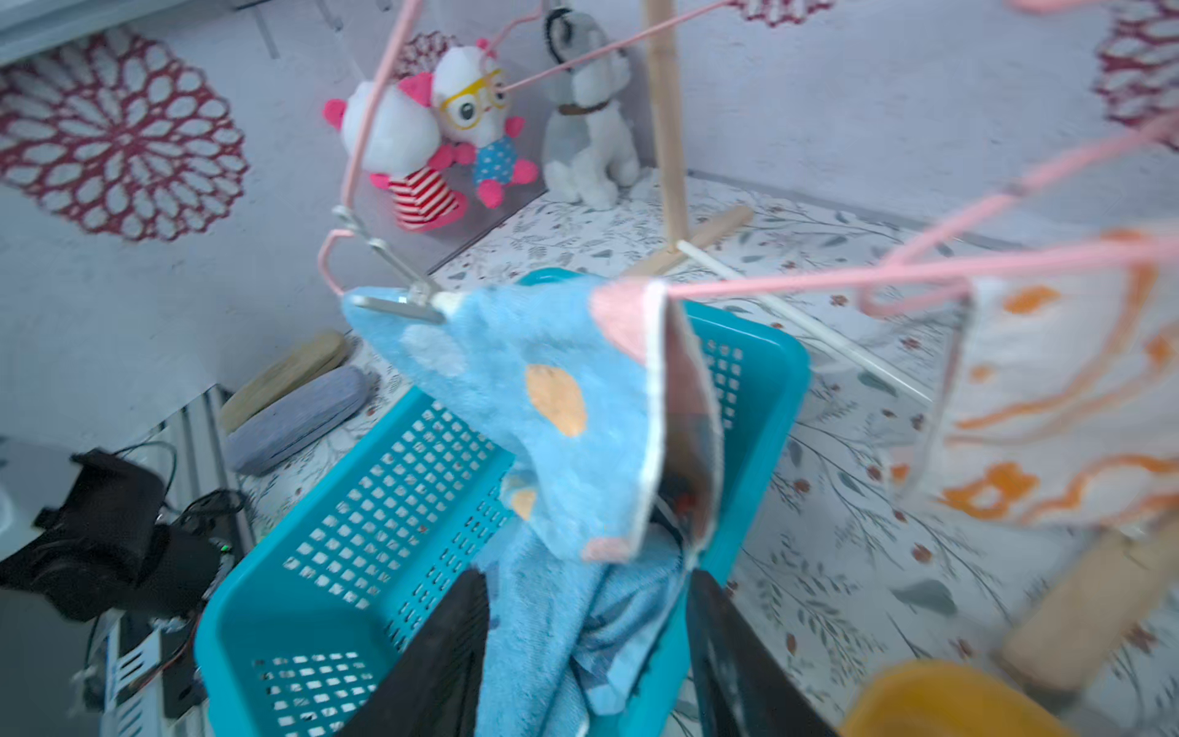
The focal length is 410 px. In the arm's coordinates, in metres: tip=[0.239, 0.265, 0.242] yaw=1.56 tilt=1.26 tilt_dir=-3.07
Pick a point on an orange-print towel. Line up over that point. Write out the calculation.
Orange-print towel: at (1050, 438)
Spot straight below the gripper: (656, 693)
Gap right in the picture ≈ 0.196 m
Gap up in the picture ≈ 0.083 m
Picture right, in the arm's axes = (cos(yaw), sin(yaw)) = (cos(1.56), sin(1.56)) = (0.011, 1.000)
Picture up, in the arm's axes = (-sin(yaw), cos(yaw)) = (-1.000, 0.011)
Move = gap right * picture right + gap up * picture up = 0.196 * (0.011, 1.000) + 0.083 * (-1.000, 0.011) = (-0.081, 0.197) m
Target = tip + move = (0.239, 0.265) + (-0.081, 0.197) = (0.158, 0.462) m
Distance to move = sqrt((-0.081)^2 + 0.197^2) = 0.213 m
Already lined up (within 0.02 m)? 0.213 >= 0.02, so no
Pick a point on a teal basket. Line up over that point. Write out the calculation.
Teal basket: at (321, 607)
Spot straight below the gripper: (656, 693)
Gap right in the picture ≈ -0.246 m
Gap up in the picture ≈ 0.061 m
Picture right, in the arm's axes = (cos(yaw), sin(yaw)) = (cos(1.56), sin(1.56)) = (0.011, 1.000)
Picture up, in the arm's axes = (-sin(yaw), cos(yaw)) = (-1.000, 0.011)
Move = gap right * picture right + gap up * picture up = -0.246 * (0.011, 1.000) + 0.061 * (-1.000, 0.011) = (-0.064, -0.245) m
Target = tip + move = (0.239, 0.265) + (-0.064, -0.245) = (0.175, 0.020) m
Distance to move = sqrt((-0.064)^2 + (-0.245)^2) = 0.253 m
Already lined up (within 0.02 m)? 0.253 >= 0.02, so no
